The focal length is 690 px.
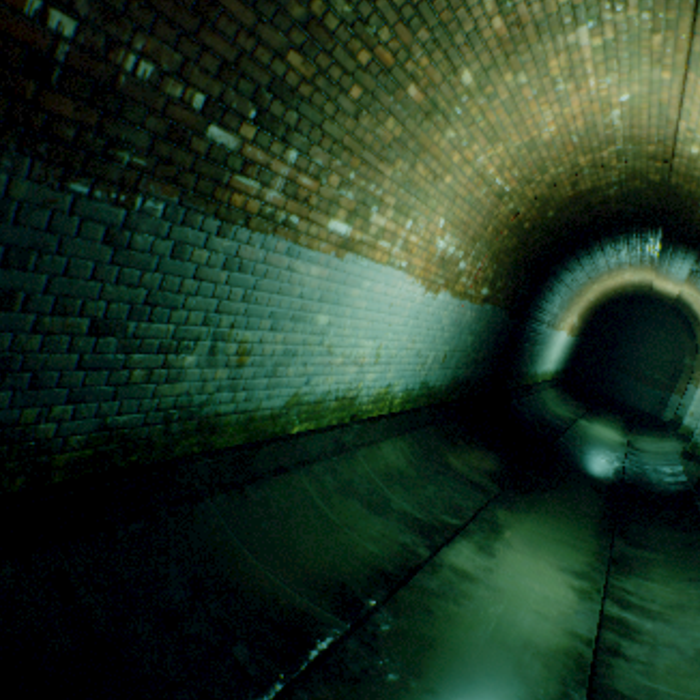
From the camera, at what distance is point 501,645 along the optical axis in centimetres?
505

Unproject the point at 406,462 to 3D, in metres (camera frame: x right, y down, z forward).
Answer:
(0.70, 1.34, 8.02)

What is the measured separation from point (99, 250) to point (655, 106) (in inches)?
216

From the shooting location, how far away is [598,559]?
7841 millimetres

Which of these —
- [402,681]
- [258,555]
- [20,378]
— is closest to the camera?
[20,378]

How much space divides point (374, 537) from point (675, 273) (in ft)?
43.7

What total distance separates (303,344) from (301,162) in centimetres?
159

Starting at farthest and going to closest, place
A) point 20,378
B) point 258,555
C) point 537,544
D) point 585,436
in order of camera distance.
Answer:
1. point 585,436
2. point 537,544
3. point 258,555
4. point 20,378

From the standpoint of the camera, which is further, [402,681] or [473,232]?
[473,232]

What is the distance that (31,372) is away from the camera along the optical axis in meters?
3.49

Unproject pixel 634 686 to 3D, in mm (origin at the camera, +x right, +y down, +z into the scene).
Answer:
(2148, 2559, 4723)

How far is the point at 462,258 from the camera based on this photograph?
27.4 ft

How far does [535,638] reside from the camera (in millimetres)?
5323

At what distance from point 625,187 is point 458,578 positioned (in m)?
6.50

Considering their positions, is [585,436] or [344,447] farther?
[585,436]

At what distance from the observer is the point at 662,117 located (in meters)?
6.81

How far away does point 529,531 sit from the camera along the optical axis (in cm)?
803

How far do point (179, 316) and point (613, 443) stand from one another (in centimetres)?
1647

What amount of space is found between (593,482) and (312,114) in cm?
988

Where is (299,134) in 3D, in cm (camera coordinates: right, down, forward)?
(-26, -129, 446)

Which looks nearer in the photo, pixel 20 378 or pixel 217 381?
pixel 20 378

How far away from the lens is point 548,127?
6.93 m

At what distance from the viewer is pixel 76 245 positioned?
3.43 metres
